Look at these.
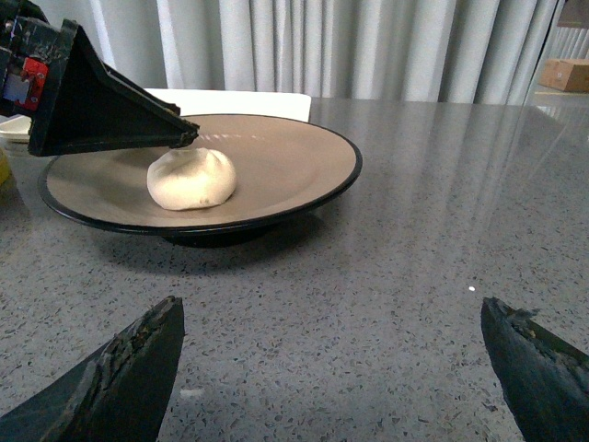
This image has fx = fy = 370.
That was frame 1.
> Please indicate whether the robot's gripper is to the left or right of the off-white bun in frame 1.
right
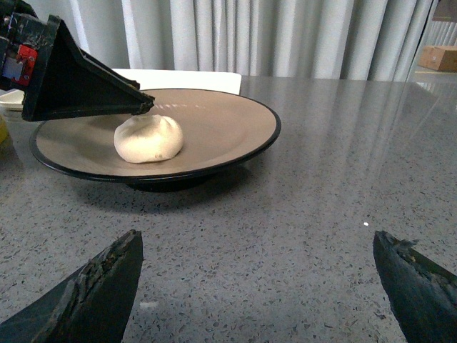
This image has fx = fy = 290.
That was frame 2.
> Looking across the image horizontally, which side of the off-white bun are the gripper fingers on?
right
